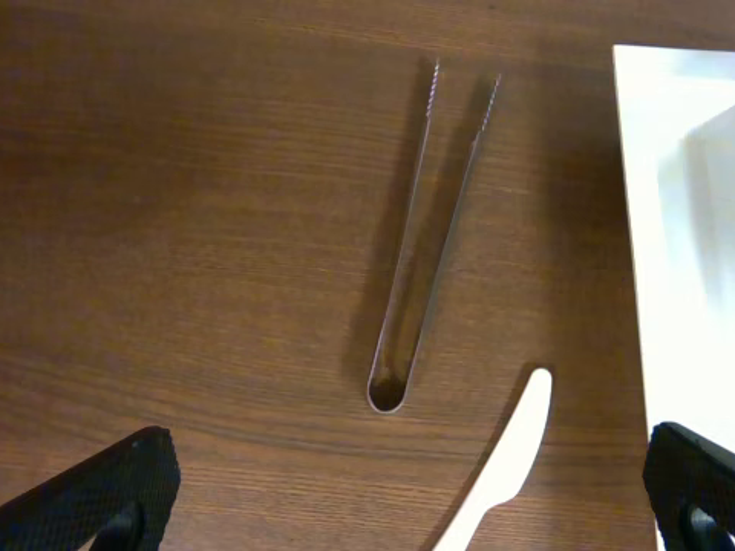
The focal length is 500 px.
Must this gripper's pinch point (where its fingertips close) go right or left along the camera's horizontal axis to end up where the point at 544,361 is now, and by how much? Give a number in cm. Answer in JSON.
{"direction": "right", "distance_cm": 9.6}

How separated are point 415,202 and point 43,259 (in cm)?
22.9

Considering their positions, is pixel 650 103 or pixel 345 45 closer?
pixel 650 103

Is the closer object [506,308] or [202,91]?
[506,308]

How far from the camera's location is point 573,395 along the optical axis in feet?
0.911

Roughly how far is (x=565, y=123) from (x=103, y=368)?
0.325 meters

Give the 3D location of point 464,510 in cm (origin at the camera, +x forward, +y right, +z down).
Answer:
(26.5, 5.3, 12.8)

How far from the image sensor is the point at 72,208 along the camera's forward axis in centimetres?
32.7

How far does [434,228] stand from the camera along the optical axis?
30.9 centimetres

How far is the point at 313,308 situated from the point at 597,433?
0.180 m

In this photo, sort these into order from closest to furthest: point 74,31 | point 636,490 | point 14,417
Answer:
1. point 636,490
2. point 14,417
3. point 74,31

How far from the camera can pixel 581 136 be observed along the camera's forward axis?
32.0 cm

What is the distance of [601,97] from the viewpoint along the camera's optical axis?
0.327 metres

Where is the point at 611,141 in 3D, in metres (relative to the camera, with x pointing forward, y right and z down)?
(0.318, 0.164, -0.090)

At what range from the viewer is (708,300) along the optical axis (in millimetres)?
284

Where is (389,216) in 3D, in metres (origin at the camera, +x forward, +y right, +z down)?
(0.313, 0.015, -0.037)

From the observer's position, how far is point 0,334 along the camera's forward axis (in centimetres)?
30.8

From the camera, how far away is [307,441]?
281mm

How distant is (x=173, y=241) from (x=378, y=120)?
15.1cm

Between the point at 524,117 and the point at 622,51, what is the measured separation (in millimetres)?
70

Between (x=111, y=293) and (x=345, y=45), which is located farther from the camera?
(x=345, y=45)

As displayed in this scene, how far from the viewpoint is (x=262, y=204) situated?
0.320 metres

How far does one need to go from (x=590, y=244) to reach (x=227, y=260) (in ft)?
0.738

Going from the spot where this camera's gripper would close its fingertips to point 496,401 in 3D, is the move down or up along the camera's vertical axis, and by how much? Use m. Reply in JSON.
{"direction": "down", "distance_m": 0.039}

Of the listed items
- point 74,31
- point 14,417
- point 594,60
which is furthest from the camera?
point 74,31

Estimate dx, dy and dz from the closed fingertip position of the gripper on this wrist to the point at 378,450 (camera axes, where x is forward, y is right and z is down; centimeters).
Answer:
(18.2, -0.1, 6.4)

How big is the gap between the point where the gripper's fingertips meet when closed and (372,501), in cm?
19.7
